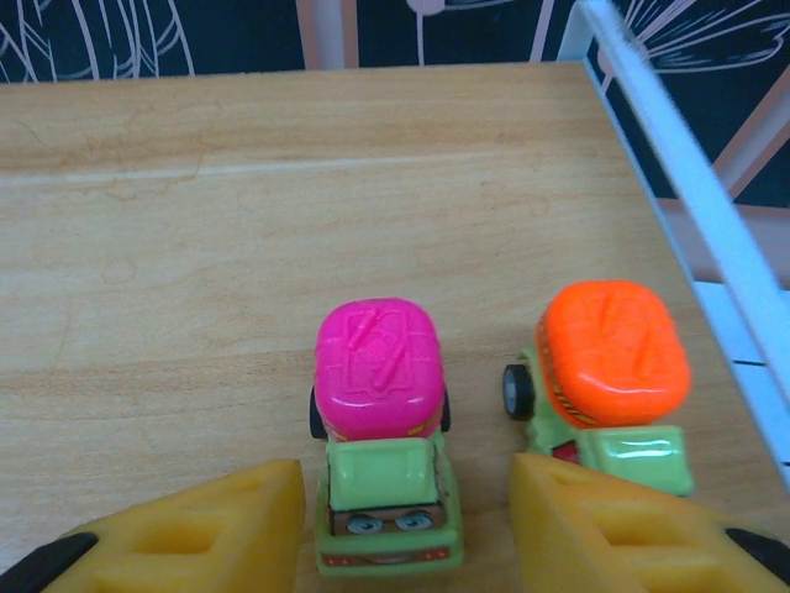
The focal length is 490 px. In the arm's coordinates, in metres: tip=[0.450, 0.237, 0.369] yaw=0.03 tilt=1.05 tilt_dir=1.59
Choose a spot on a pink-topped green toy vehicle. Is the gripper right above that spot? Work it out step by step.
Pink-topped green toy vehicle: pixel (378, 371)
Going straight down, the gripper lands at: (405, 481)
Error right in the image: about -0.005 m
Error up in the image: about 0.017 m
Image right, in the arm's axes = (cos(yaw), sin(yaw)) = (cos(0.03), sin(0.03)) = (1.000, 0.030)
Image up, in the arm's axes = (-sin(yaw), cos(yaw)) = (-0.030, 1.000)
Move = error right * image right + error up * image up = -0.005 * (1.000, 0.030) + 0.017 * (-0.030, 1.000) = (-0.006, 0.017) m
Target = tip + move = (0.450, 0.237) + (-0.006, 0.017) = (0.444, 0.254) m
Distance to move = sqrt((-0.006)^2 + 0.017^2) = 0.018 m
Lined up (within 0.02 m)? 0.018 < 0.02, so yes
